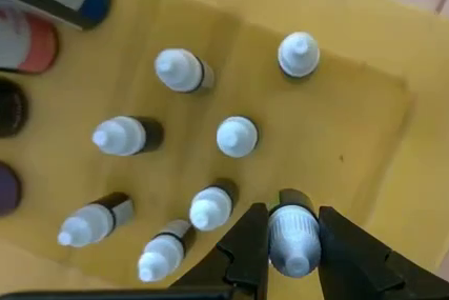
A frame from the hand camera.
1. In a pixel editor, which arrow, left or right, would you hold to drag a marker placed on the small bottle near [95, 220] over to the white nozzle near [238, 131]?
Right.
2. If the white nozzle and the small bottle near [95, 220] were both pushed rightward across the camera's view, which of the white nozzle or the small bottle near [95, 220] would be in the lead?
The white nozzle.
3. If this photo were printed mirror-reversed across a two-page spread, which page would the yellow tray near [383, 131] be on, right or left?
Left.
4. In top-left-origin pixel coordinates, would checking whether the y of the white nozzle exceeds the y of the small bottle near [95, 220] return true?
No.
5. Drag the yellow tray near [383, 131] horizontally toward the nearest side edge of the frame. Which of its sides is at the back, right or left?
Left.
